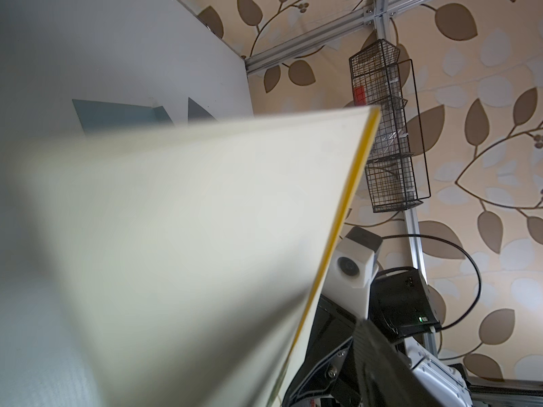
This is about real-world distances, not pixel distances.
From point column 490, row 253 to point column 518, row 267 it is 6 centimetres.
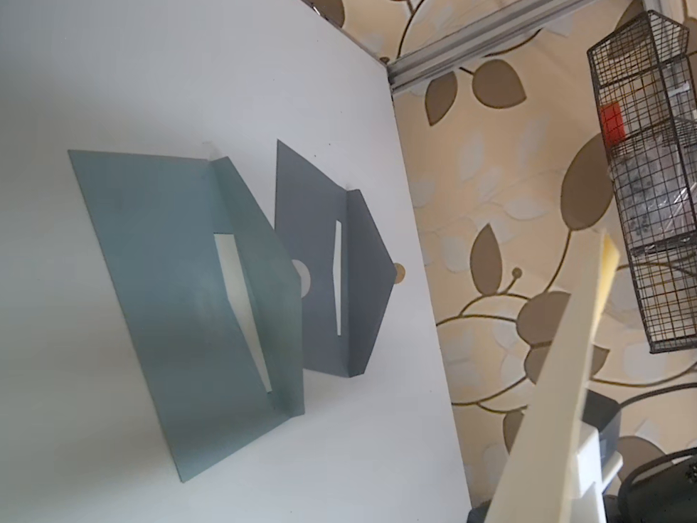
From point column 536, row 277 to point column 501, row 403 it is 20 centimetres.
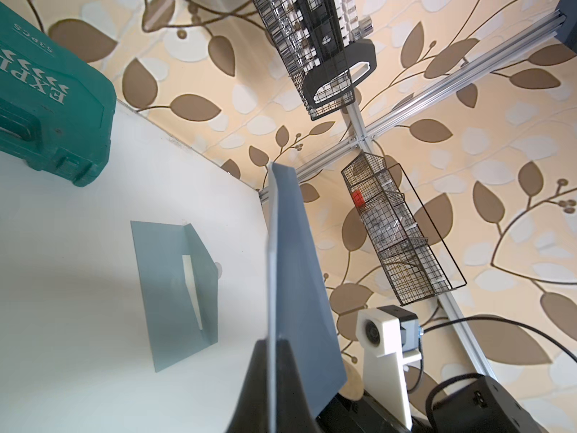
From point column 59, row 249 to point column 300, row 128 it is 62 centimetres.
